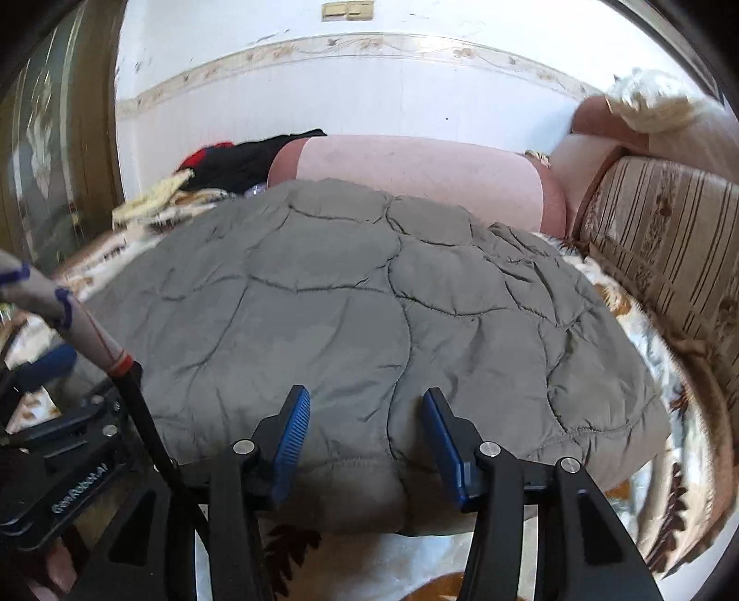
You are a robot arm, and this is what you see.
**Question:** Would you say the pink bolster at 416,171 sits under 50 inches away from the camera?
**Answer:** Yep

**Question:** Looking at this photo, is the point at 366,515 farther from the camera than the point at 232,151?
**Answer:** Nope

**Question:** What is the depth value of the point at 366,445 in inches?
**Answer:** Approximately 4.6 inches

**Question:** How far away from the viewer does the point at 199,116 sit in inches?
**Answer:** Approximately 29.0 inches

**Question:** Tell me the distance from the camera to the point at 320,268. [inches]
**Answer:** Approximately 6.8 inches

